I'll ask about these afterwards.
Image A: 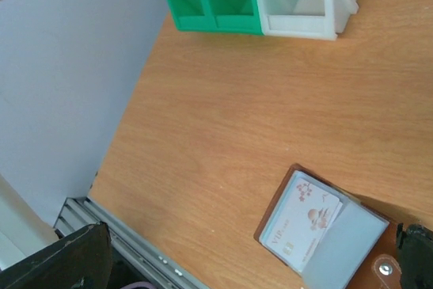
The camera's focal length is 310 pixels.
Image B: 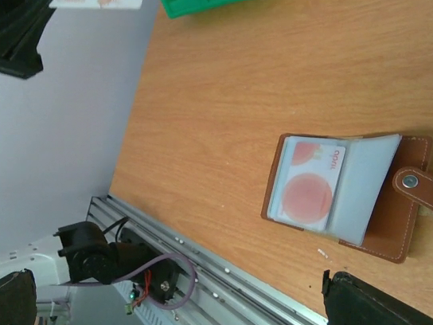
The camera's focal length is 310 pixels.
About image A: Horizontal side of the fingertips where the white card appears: right
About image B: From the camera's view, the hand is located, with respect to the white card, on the right.
